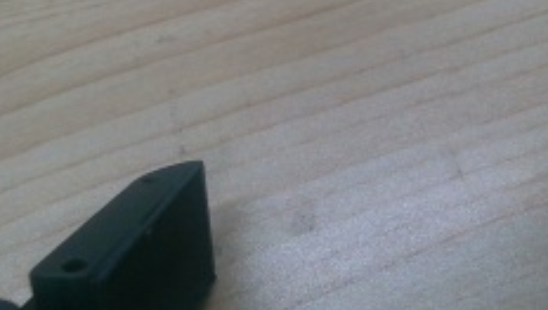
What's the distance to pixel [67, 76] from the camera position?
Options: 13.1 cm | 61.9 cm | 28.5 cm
13.1 cm
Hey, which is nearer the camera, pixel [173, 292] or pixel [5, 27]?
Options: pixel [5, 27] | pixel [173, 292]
pixel [173, 292]
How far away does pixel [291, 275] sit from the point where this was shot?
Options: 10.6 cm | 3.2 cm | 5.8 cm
10.6 cm
